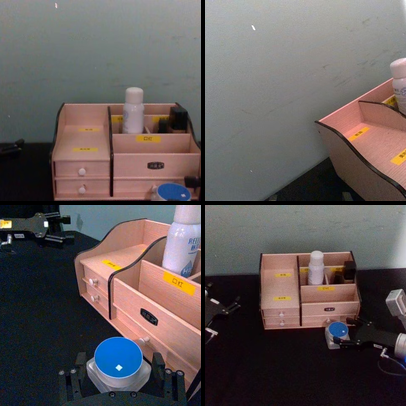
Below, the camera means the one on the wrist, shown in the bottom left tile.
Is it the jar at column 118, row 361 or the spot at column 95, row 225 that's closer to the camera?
That's the jar at column 118, row 361.
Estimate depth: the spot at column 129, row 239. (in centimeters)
The spot at column 129, row 239 sits about 37 cm away.
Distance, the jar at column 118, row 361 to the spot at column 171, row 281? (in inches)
5 in or so.
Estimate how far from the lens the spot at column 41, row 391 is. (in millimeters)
The spot at column 41, row 391 sits about 213 mm away.
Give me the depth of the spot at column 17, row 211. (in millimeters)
847 mm.
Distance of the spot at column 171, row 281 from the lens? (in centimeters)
Approximately 23 cm.
